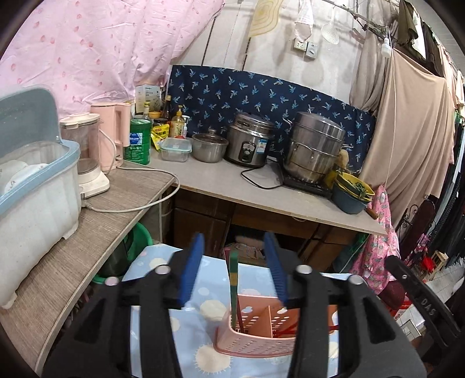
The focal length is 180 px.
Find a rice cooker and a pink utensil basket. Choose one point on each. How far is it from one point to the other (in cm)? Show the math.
Rice cooker: pixel (250, 133), depth ≈ 84.2 cm
Pink utensil basket: pixel (265, 317), depth ≈ 21.5 cm
Gap in the image plane ≈ 46.4 cm
Depth gap = 84.2 - 21.5 = 62.7 cm
Total distance = √(gap in the image plane² + depth gap²) = √(46.4² + 62.7²) = 78.0 cm
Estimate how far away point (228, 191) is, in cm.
67.5
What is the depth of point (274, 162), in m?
1.129
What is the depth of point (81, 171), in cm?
38.2
